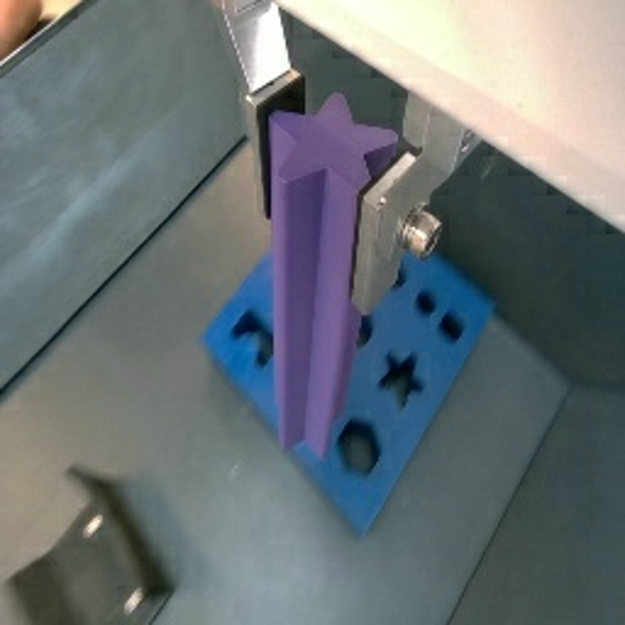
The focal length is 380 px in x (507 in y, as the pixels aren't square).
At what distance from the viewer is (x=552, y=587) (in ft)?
1.062

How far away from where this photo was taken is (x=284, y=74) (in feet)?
0.443

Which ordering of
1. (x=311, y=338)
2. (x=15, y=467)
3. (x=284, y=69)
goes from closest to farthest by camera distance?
1. (x=284, y=69)
2. (x=311, y=338)
3. (x=15, y=467)

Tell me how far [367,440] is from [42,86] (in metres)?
0.496

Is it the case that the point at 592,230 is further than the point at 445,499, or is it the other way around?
the point at 445,499

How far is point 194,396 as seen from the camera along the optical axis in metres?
0.452

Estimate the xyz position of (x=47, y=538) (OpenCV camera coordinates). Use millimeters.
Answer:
(-280, 185, 410)

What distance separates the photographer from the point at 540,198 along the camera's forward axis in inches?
14.45

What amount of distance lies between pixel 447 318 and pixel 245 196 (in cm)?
30.1

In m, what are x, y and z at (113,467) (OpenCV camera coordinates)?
(-0.219, 0.133, 0.431)

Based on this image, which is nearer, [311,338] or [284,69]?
[284,69]

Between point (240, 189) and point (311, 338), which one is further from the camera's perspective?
point (240, 189)

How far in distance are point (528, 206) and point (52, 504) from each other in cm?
56.2

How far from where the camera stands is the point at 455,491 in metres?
0.401

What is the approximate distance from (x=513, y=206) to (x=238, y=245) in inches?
13.05

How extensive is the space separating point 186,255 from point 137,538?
26.6 centimetres

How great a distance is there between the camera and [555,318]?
1.340ft

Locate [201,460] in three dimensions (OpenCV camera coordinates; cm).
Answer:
(-11.7, 12.5, 42.8)

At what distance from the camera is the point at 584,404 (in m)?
0.403

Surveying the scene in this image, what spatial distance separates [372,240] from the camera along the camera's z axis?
113 millimetres

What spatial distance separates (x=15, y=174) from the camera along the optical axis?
0.451 m

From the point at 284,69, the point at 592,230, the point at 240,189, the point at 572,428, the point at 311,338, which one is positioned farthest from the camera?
the point at 240,189

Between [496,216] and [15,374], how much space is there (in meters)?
0.587
